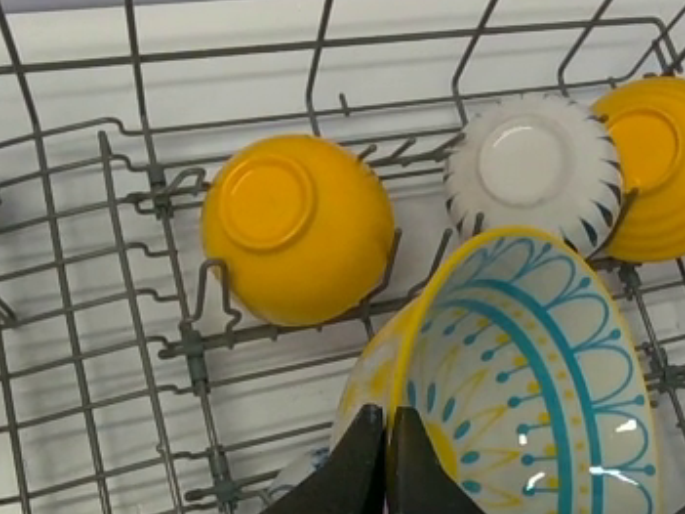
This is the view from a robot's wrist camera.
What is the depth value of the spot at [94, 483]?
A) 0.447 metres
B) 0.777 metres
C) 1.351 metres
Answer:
A) 0.447 metres
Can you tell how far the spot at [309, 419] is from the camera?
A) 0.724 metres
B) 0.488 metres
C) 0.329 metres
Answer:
B) 0.488 metres
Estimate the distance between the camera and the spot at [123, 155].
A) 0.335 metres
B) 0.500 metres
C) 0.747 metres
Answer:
B) 0.500 metres
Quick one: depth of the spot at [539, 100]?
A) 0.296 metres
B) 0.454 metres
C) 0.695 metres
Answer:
B) 0.454 metres
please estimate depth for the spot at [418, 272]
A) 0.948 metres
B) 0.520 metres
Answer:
B) 0.520 metres
